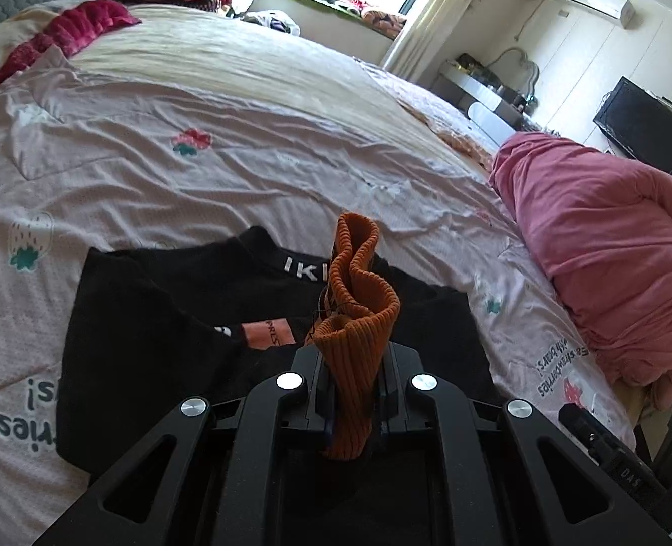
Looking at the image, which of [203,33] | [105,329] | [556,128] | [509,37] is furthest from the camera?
[509,37]

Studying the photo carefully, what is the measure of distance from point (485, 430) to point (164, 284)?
9.78 inches

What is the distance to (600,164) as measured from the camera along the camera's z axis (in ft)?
1.626

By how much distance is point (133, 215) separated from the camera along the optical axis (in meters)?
0.261

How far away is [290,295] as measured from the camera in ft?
0.957

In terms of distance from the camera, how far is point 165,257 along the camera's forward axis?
0.248 metres

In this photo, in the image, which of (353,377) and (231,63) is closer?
(353,377)

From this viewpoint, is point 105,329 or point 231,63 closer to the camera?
point 105,329

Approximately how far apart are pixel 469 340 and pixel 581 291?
0.382 m

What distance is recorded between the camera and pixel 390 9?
2.113 m

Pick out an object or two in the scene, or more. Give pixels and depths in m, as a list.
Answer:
- heaped rose-pink quilt (616, 270): 0.430 m

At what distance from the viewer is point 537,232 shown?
0.593 meters

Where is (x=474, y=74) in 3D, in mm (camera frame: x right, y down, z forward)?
(1339, -1923, 2327)

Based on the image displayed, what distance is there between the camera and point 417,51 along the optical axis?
87.29 inches

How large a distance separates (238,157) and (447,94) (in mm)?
3098

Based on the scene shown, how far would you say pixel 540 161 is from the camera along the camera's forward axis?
640mm

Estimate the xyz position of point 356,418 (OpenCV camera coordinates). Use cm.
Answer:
(0.6, 4.4, 8.7)

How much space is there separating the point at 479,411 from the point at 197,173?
379 millimetres
